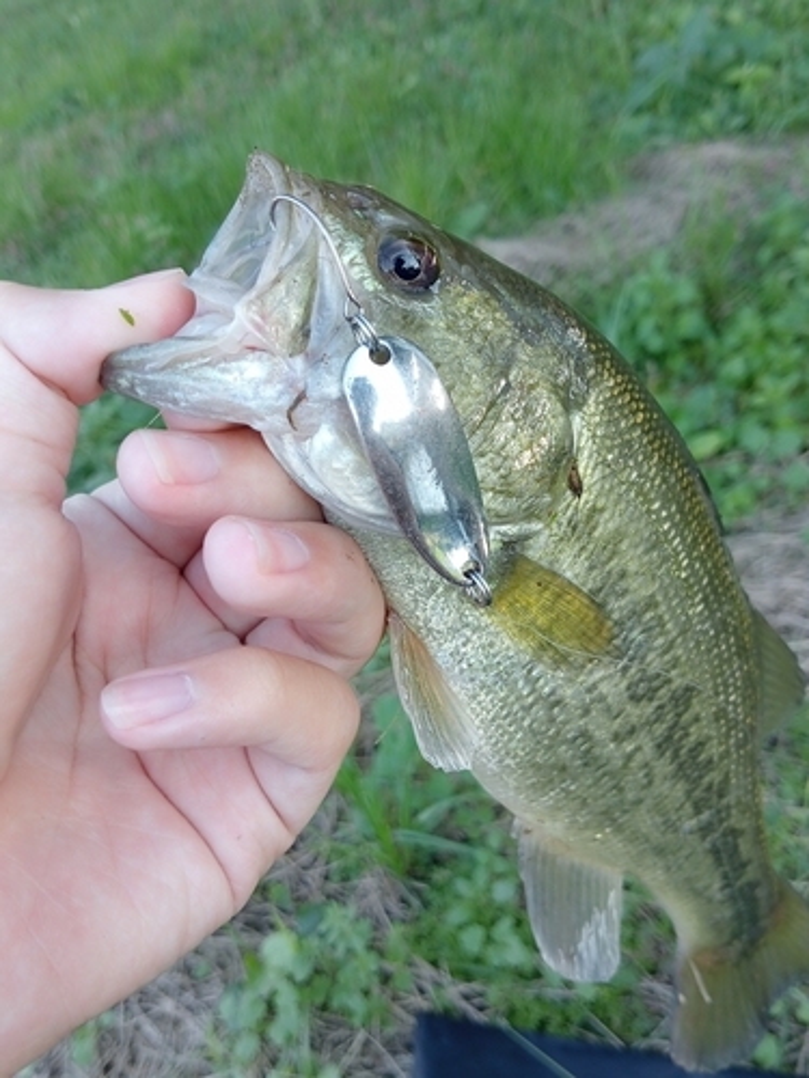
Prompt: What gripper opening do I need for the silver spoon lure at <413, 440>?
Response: Close to 1.5cm.

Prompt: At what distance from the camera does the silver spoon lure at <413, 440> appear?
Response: The camera is 21.8cm from the silver spoon lure at <413, 440>.

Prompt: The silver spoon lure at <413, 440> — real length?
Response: Best guess, 6.8cm.

